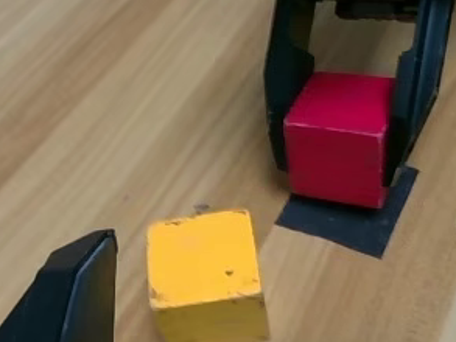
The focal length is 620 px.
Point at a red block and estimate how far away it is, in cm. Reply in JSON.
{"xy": [336, 118], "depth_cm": 24.4}
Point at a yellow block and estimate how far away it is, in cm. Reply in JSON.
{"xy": [206, 293], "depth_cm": 21.8}
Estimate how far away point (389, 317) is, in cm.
24.2
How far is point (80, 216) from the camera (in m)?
0.290
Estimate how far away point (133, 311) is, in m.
0.257
